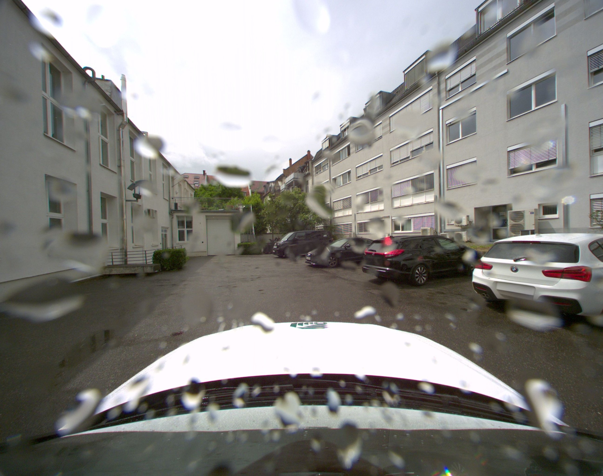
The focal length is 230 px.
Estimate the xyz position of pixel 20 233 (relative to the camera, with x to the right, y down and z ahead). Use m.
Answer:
(-7.53, -0.07, 5.95)

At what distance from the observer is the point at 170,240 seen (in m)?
19.2

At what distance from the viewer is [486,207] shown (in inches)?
569

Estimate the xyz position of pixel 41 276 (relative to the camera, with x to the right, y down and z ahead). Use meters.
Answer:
(-7.73, 1.15, 6.59)

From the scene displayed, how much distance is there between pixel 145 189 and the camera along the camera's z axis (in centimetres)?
1431

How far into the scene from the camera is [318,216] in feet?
87.0

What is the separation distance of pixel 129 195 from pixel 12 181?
6.64m

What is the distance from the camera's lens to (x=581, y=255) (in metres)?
3.55

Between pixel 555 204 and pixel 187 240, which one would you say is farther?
pixel 187 240

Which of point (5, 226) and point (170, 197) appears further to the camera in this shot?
point (170, 197)

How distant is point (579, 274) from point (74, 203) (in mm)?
13382

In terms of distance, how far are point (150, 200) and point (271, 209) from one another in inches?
556

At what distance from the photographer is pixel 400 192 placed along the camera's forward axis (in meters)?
19.4

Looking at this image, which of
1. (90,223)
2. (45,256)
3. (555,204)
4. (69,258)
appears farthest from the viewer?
(555,204)

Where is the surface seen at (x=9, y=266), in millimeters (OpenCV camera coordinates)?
(-7410, 734, 5641)

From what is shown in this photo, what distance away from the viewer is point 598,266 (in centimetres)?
349

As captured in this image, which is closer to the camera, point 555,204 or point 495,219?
point 555,204

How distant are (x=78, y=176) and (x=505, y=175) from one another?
19.9 metres

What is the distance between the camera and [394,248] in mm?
6574

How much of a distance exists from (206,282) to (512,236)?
28.0 feet

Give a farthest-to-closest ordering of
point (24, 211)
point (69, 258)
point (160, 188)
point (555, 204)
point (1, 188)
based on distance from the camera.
point (160, 188)
point (555, 204)
point (69, 258)
point (24, 211)
point (1, 188)

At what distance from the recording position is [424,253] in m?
6.71

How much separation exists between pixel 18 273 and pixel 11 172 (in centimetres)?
255
